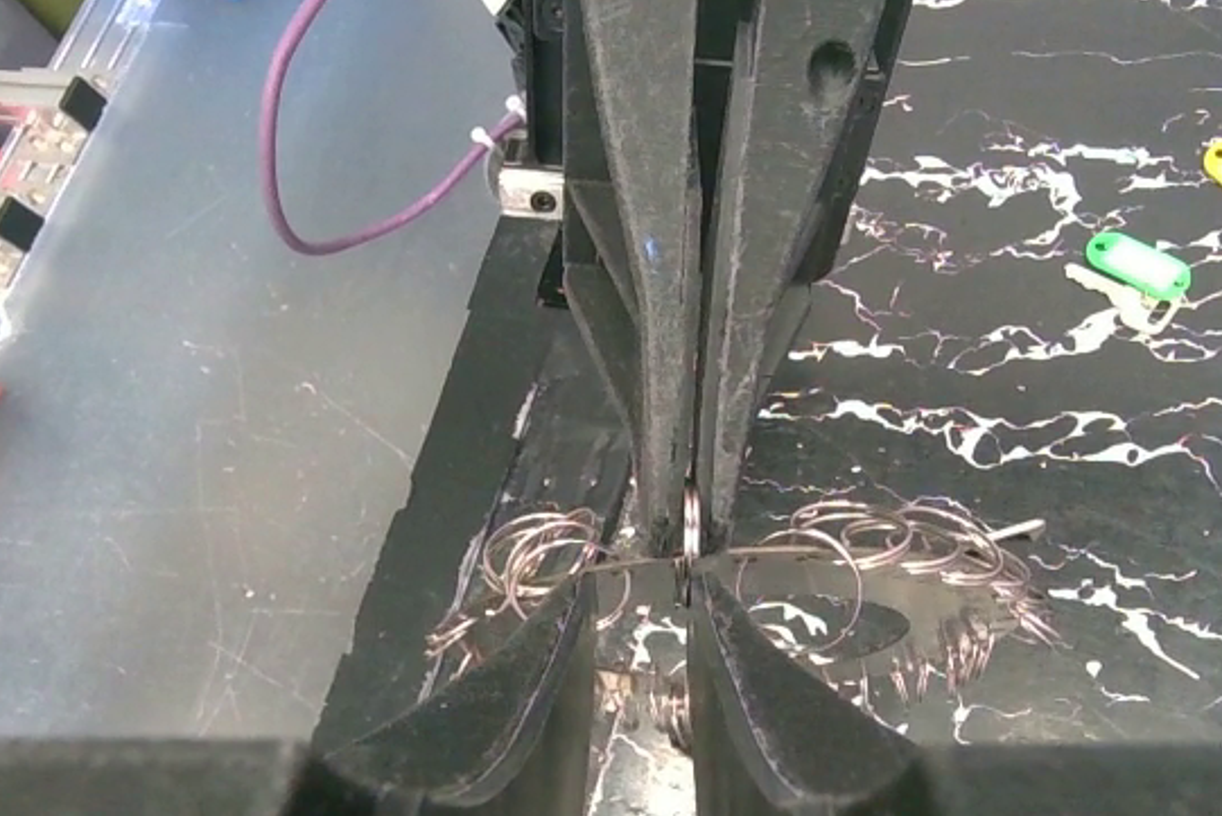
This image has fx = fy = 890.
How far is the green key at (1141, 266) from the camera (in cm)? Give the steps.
Actual size ≈ 4.7 cm
Edge pixels: (1092, 242), (1185, 288)
Size in the image = sqrt((1185 - 1092)^2 + (288 - 242)^2) = 104 px
Distance from the camera = focal length * actual size / size in the image = 890 * 4.7 / 104 = 40.2 cm
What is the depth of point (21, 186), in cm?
66.9
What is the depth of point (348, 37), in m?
0.631
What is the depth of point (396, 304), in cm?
53.6
